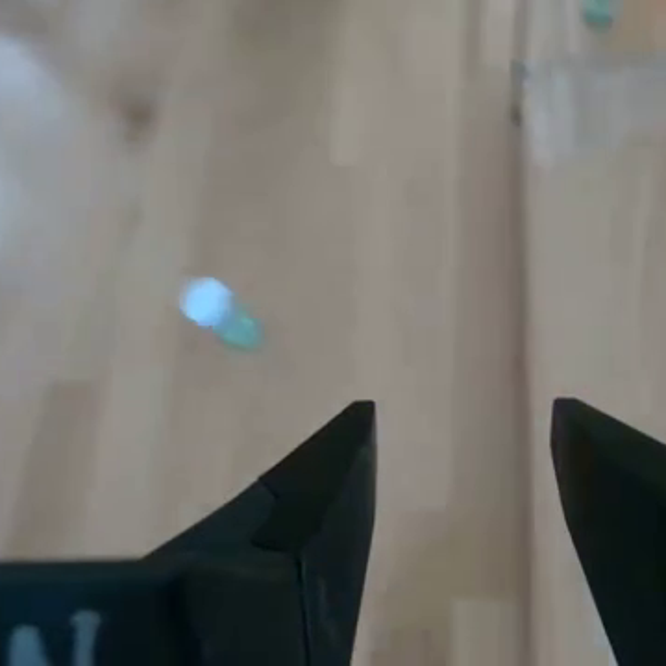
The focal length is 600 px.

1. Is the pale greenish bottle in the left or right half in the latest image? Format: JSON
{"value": "left"}
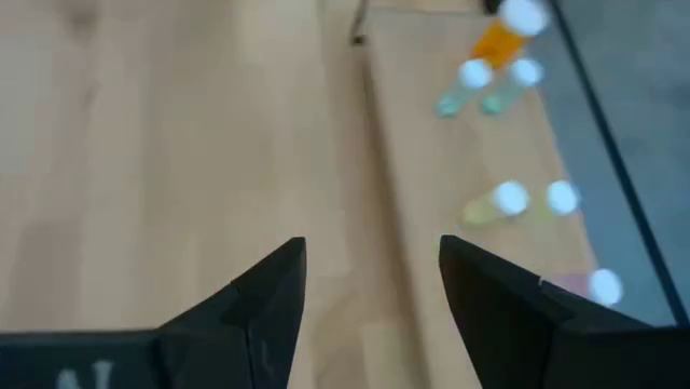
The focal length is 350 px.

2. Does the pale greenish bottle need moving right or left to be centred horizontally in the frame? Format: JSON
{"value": "left"}
